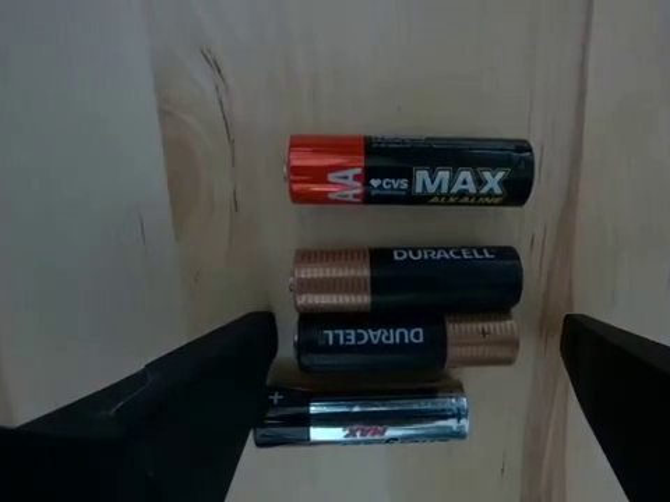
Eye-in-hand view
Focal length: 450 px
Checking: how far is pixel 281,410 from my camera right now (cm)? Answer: 10.5 centimeters
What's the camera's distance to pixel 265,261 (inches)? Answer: 4.2 inches
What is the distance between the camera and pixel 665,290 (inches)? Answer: 4.1 inches
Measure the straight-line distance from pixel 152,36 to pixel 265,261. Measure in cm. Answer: 5.2 centimeters
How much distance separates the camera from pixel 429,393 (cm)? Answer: 10.5 centimeters
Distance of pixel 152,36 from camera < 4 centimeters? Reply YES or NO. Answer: NO
